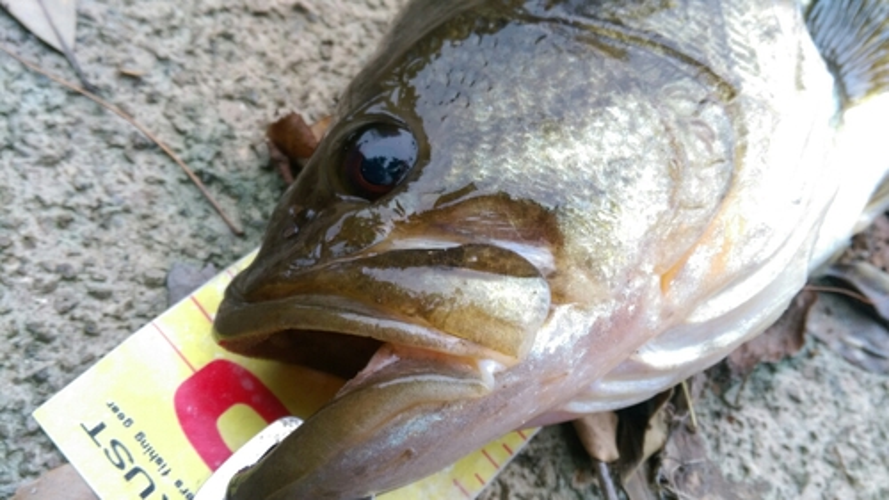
distance from camera to the brown dried leaf @ (776, 338)	22.9 cm.
